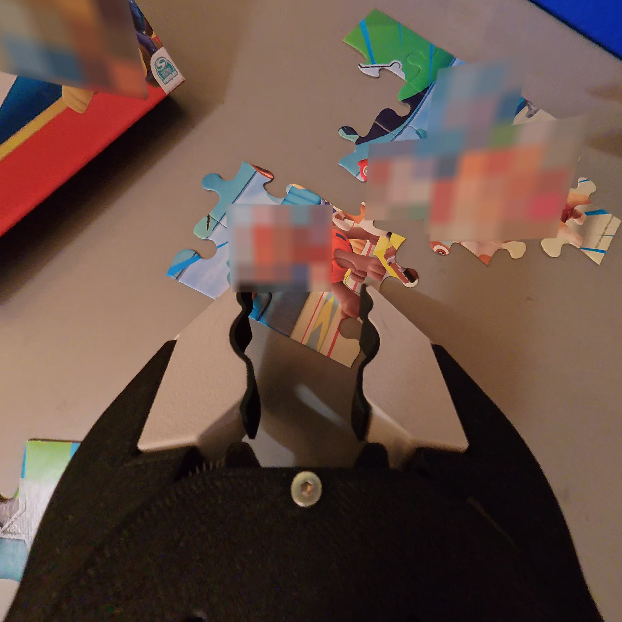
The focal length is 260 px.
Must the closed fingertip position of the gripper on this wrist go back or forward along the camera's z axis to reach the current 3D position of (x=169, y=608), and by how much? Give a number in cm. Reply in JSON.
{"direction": "back", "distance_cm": 11.5}

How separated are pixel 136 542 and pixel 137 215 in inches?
6.59

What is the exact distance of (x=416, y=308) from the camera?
0.156m

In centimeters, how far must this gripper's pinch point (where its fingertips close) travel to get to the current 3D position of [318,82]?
15.2

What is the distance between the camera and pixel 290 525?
0.045 metres

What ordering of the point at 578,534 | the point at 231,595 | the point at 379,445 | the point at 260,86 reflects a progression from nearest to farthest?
the point at 231,595
the point at 379,445
the point at 578,534
the point at 260,86

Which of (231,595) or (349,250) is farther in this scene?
(349,250)

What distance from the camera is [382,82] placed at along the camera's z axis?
189 millimetres

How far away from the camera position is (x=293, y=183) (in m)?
0.169

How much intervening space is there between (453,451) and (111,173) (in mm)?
221

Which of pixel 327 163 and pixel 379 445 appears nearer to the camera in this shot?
pixel 379 445

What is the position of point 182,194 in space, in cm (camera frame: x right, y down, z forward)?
(-8.0, -7.3, 16.2)

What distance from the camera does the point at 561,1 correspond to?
0.203 m

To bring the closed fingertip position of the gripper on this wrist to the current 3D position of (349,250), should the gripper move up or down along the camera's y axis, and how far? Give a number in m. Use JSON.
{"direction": "up", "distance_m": 0.023}

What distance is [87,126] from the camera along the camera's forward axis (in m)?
0.133

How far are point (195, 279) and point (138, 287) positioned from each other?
0.031 meters

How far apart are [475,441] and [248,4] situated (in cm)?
30.7

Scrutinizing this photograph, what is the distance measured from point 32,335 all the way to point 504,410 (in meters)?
0.262

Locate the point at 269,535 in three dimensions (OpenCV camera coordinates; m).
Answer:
(-0.007, 0.038, 0.044)

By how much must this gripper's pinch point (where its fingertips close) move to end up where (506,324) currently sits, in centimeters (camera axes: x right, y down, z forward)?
(11.8, 2.2, 0.5)

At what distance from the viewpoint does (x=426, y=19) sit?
204 mm

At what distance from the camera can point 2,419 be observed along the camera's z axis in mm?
131

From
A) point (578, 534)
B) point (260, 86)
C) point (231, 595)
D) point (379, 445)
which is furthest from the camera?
point (260, 86)

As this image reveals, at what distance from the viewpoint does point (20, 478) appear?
12.6 cm

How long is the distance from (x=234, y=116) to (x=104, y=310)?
0.488ft

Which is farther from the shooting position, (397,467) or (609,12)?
(609,12)

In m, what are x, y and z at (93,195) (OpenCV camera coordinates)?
(-0.132, -0.070, 0.159)
